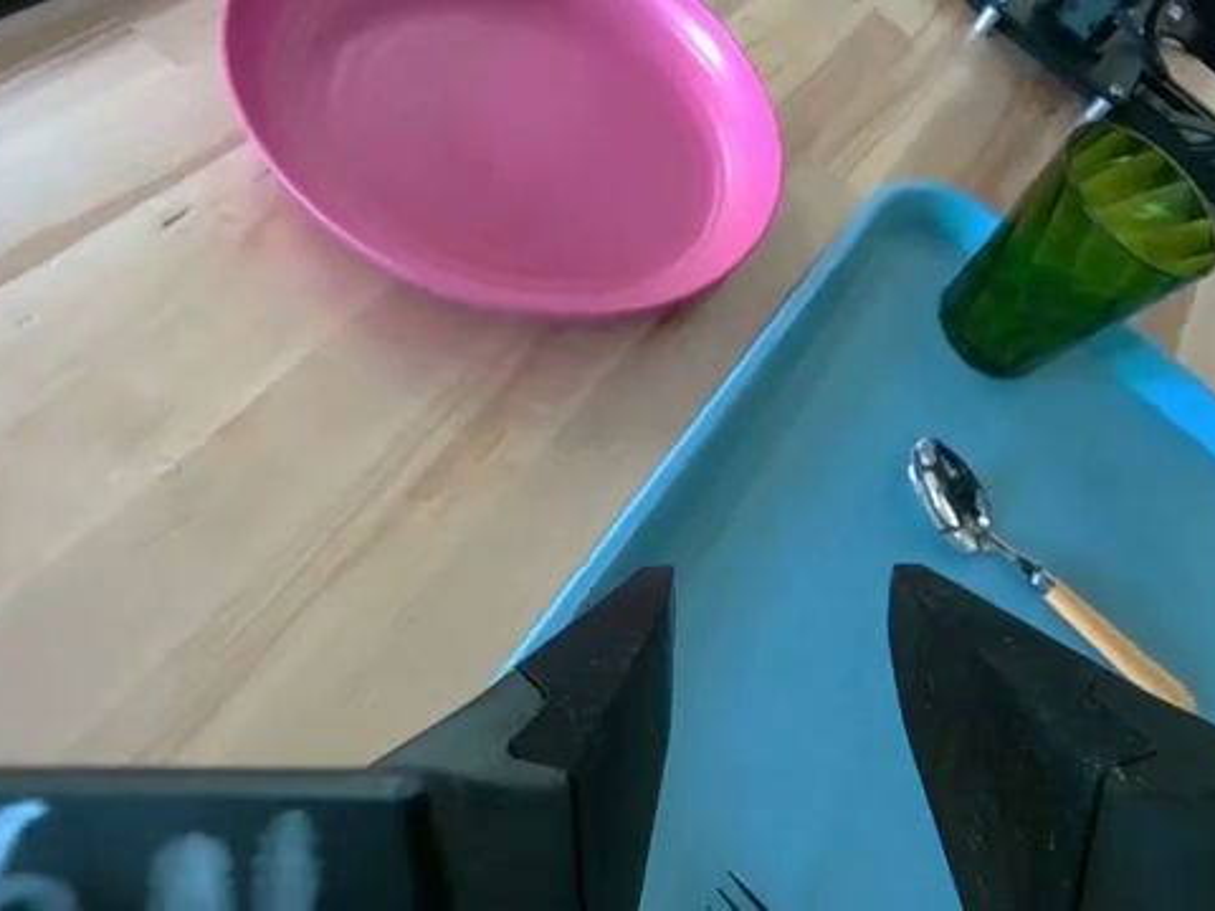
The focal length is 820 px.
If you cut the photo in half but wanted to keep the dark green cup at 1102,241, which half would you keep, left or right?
right
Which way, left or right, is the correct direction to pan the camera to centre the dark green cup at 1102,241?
right
